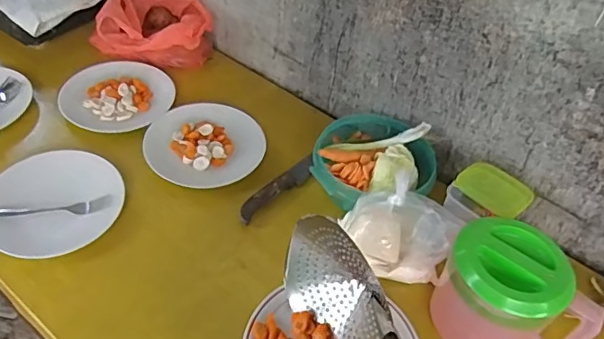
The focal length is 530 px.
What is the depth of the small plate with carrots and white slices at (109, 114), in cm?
99.8
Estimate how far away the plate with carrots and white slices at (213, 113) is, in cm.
91.5
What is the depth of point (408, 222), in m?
0.701
